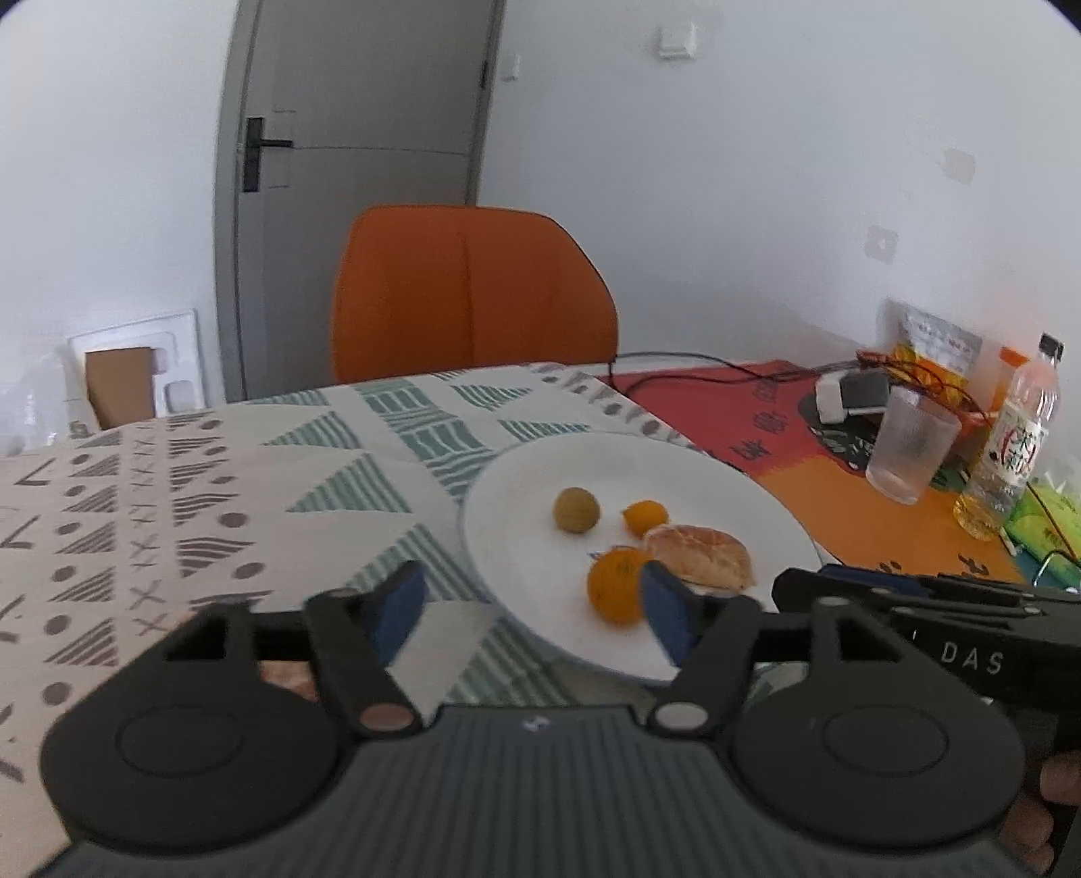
Could you tell me how far apart the white plate near (534,568) and the small orange near (613,574) really are? Answer in a sentence.
=> A straight line from the white plate near (534,568) to the small orange near (613,574) would be 0.048 m long.
Could you tell me how far apart the brownish round fruit near (575,510) and the plastic cup near (917,431) really are? Answer in a sentence.
=> A straight line from the brownish round fruit near (575,510) to the plastic cup near (917,431) would be 0.357 m long.
For a 0.059 m opening, is the brownish round fruit near (575,510) narrow enough? True or false?
=> true
From where this photo was taken, how far away is the small orange near (613,574)? Answer in a sentence.
=> From the lens, the small orange near (613,574) is about 0.235 m away.
